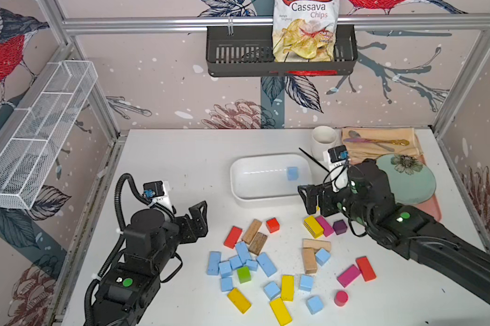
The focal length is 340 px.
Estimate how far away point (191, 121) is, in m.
1.242
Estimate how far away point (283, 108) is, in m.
1.209
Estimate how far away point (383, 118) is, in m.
1.238
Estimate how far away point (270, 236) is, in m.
0.963
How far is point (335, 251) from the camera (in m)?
0.932
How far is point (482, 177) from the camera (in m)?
1.038
